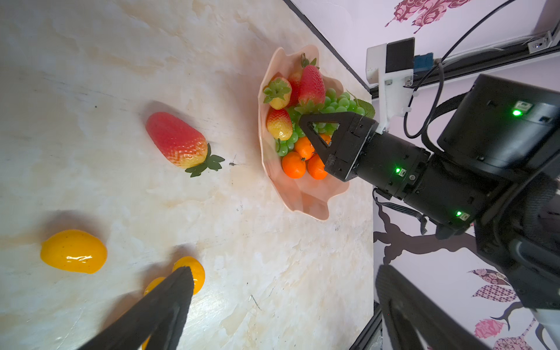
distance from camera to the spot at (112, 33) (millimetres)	174
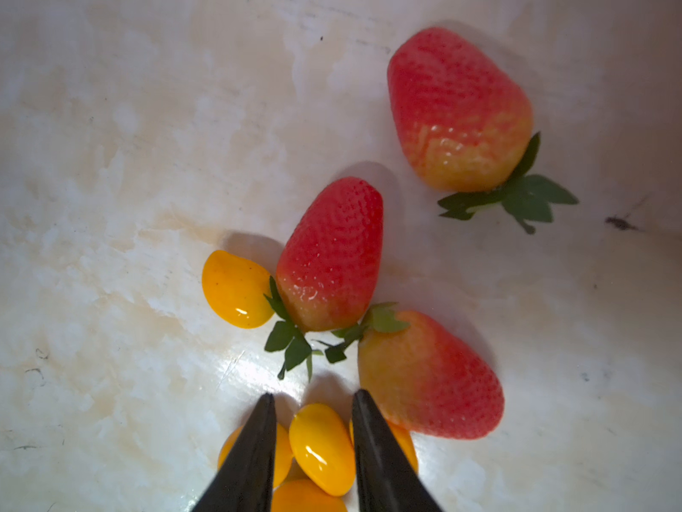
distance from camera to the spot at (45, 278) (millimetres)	154
